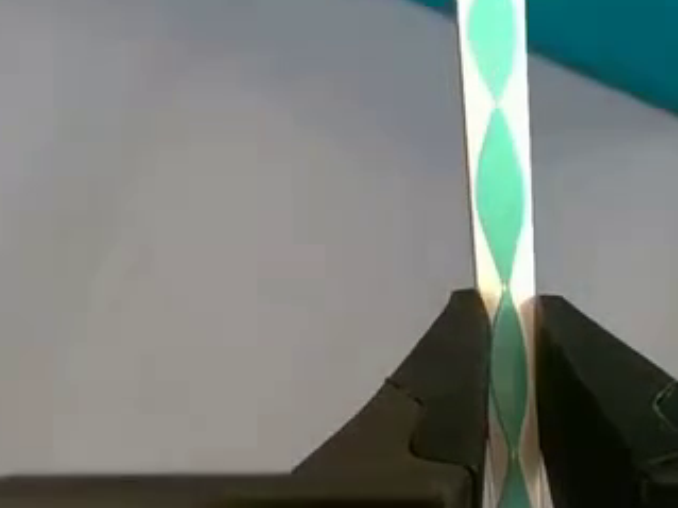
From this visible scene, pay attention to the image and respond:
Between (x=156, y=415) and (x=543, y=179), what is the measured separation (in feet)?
0.383

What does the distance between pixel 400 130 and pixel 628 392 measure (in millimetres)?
135

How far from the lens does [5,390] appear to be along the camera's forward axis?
17.3 cm

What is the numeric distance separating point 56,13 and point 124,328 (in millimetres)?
95

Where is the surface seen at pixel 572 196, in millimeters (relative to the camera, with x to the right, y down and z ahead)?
(66, -16, 190)

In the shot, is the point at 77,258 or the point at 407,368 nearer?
the point at 407,368

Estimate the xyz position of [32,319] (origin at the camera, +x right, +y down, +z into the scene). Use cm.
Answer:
(-7.1, 1.5, 17.8)

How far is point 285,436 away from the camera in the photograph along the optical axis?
0.169m

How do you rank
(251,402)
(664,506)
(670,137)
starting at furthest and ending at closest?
(670,137)
(251,402)
(664,506)

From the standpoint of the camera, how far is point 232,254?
0.184 meters

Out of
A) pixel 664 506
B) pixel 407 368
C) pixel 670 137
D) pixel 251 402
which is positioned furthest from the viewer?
pixel 670 137

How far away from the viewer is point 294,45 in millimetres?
206

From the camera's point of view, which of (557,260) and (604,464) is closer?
(604,464)

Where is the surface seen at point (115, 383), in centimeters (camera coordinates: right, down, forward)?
(-5.0, 3.0, 17.3)

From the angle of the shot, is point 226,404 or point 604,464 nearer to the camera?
point 604,464

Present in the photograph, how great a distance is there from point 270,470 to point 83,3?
14.0 centimetres

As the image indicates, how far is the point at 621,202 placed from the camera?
189 millimetres

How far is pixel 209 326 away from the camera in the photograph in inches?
6.99

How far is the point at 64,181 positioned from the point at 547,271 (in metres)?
0.127

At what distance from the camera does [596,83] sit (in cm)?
20.3

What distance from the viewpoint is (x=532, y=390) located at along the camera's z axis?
0.317 feet

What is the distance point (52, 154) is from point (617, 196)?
0.502 feet

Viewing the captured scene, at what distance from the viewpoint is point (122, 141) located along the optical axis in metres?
0.194
